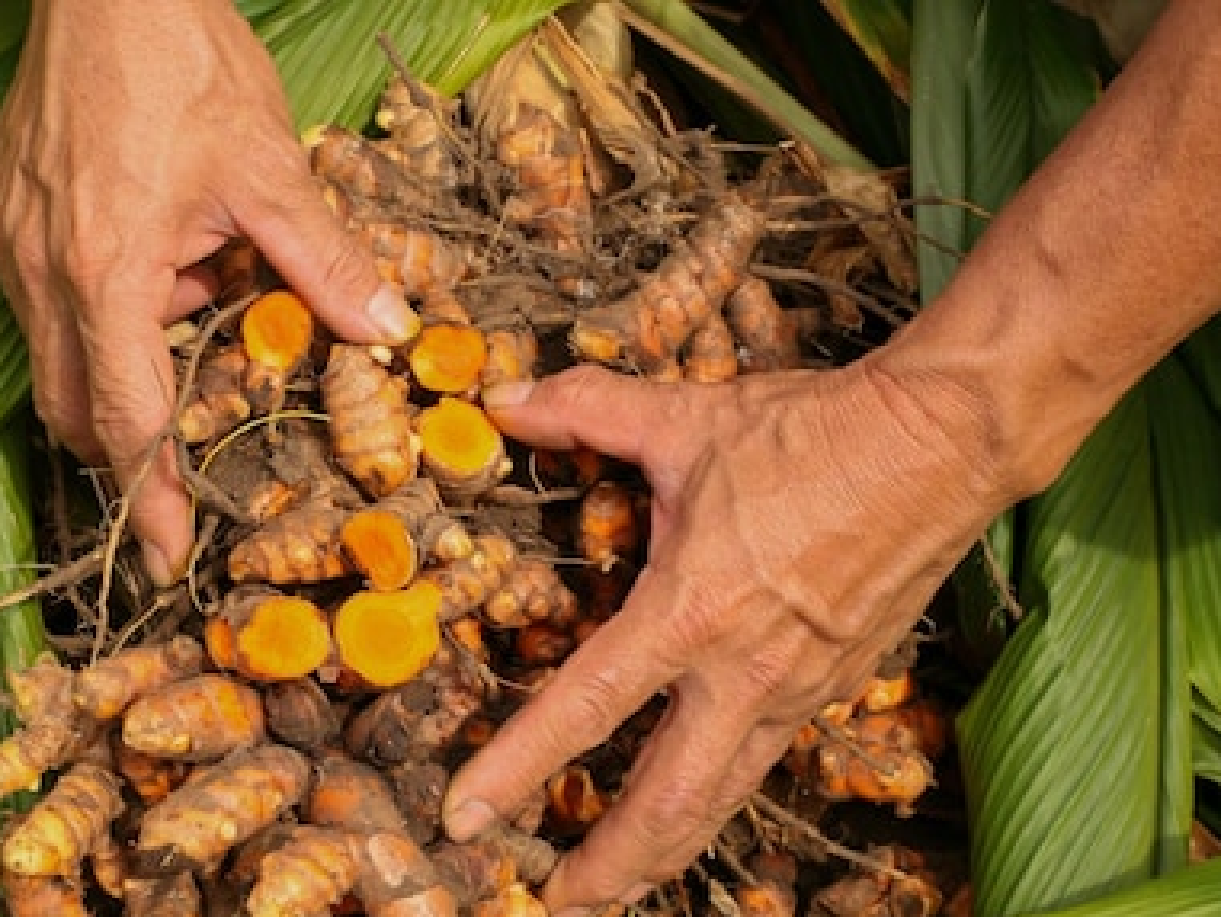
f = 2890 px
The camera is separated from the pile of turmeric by 890 mm.
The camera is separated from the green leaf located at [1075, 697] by 980 mm.
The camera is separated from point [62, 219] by 929 mm.
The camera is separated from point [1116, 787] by 975 mm.
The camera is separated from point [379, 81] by 1026 mm.
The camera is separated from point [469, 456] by 926 mm.
